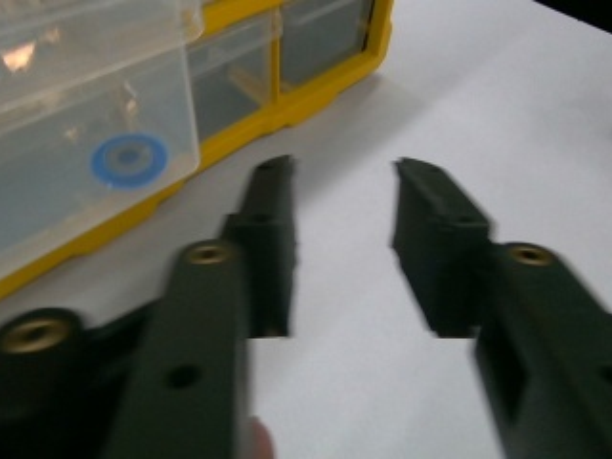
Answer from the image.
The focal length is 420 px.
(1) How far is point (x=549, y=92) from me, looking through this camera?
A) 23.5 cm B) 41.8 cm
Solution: B
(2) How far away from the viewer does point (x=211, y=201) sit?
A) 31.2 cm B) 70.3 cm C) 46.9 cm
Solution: A
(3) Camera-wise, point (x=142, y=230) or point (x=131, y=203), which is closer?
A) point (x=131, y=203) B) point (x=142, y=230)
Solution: A
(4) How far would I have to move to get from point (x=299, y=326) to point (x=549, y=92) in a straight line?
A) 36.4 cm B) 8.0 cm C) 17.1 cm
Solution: A
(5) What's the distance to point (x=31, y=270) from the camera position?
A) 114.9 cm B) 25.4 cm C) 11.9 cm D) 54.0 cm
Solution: B
